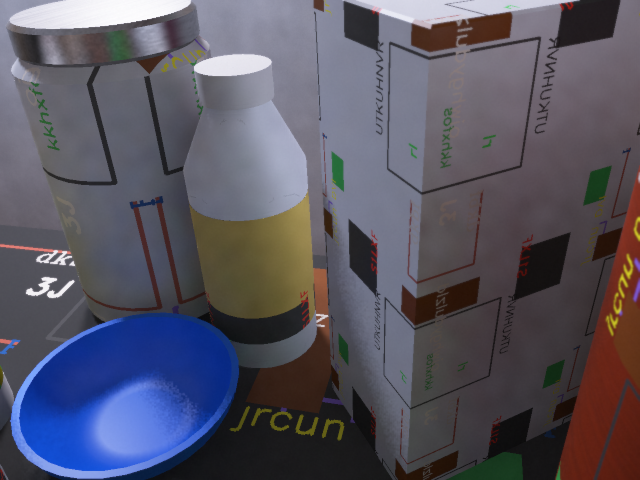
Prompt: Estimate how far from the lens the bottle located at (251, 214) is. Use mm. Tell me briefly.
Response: Depth: 233 mm.

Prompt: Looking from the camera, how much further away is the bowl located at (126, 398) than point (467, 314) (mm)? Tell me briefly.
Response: 80 mm farther.

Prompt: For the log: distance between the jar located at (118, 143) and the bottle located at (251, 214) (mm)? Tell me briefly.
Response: 65 mm

